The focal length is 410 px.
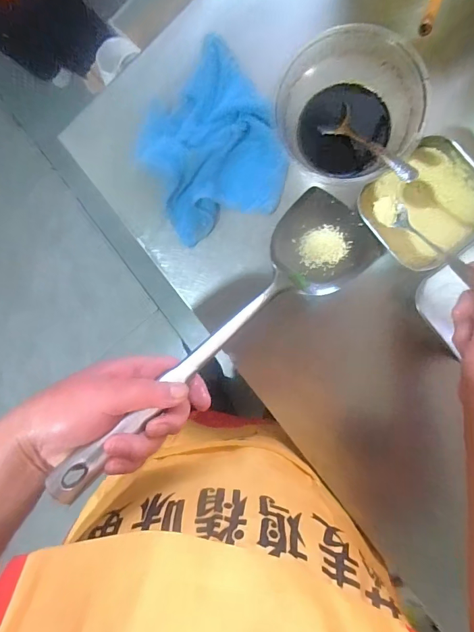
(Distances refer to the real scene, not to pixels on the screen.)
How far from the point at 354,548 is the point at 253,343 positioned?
1.851 feet

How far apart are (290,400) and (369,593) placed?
55.6 centimetres

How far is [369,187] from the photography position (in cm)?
43.3

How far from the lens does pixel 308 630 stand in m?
0.191

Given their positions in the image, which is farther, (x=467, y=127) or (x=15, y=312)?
(x=15, y=312)

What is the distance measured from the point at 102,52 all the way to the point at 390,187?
1.771ft

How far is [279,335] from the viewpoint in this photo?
2.848 feet

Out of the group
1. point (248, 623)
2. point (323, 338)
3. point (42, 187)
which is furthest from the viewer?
point (42, 187)

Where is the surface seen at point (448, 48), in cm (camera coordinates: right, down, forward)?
(25.6, -32.3, 49.4)

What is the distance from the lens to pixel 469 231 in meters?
0.420

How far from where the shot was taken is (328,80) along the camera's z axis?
0.434 metres

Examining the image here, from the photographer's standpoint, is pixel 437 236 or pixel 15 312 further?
pixel 15 312

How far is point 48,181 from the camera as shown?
1459 mm

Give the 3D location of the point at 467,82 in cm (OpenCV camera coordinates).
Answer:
(28.5, -28.9, 50.5)

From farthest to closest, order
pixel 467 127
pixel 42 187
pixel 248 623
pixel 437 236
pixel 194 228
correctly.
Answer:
pixel 42 187 → pixel 467 127 → pixel 194 228 → pixel 437 236 → pixel 248 623

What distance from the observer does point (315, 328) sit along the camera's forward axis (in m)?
0.844

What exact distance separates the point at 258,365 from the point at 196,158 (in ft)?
1.708

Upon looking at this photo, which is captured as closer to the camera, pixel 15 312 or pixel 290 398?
pixel 290 398

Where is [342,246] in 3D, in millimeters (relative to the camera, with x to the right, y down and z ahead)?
(105, -69, 406)

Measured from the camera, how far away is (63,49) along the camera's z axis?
1.284 metres

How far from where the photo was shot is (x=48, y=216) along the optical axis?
1505 millimetres

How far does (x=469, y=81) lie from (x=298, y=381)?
0.579 m

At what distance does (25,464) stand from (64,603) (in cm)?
13.2
